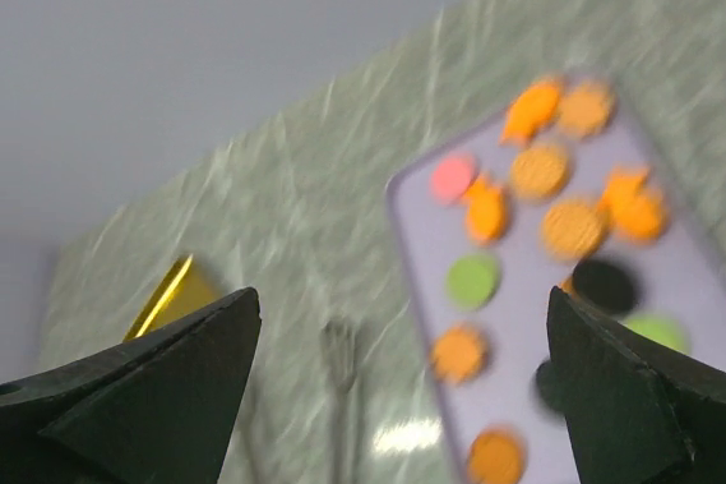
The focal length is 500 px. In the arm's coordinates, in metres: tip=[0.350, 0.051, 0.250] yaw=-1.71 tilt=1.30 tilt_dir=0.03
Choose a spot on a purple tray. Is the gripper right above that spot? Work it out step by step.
Purple tray: pixel (684, 277)
Going straight down, the gripper lands at: (605, 378)
Offset right in the picture ≈ 0.059 m
Offset up in the picture ≈ 0.061 m
Picture right, in the arm's axes = (cos(yaw), sin(yaw)) = (cos(-1.71), sin(-1.71)) = (-0.139, -0.990)
Picture up, in the arm's axes = (-sin(yaw), cos(yaw)) = (0.990, -0.139)
Move = offset right · picture right + offset up · picture up = 0.059 · (-0.139, -0.990) + 0.061 · (0.990, -0.139) = (0.052, -0.067) m
New position = tip + move = (0.350, 0.051) + (0.052, -0.067) = (0.402, -0.016) m
Distance to move = √(0.052² + (-0.067)²) = 0.085 m
Lined up (within 0.02 m)? 0.085 ≥ 0.02, so no
